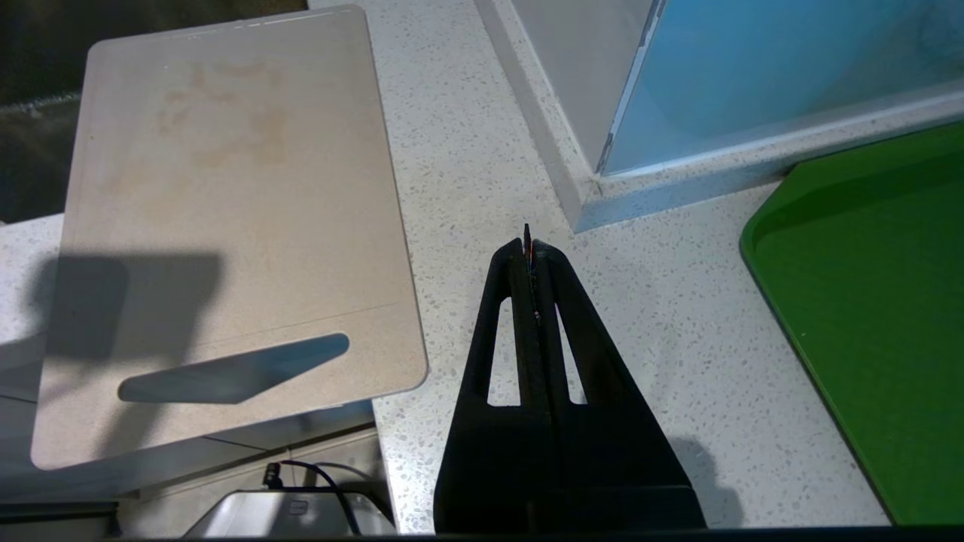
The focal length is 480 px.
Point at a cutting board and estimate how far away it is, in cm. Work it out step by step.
Location: (225, 225)
Endpoints: (59, 258), (397, 199)
Size in pixels = sqrt((397 - 59)^2 + (258 - 199)^2) = 343 px
Actual size: about 24.4 cm
Depth = focal length * actual size / size in pixels = 480 * 24.4 / 343 = 34.1 cm
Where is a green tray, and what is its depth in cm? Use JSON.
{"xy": [867, 301], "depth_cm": 34.2}
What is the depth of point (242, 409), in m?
0.301
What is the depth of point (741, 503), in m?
0.286
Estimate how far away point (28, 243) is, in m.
0.343
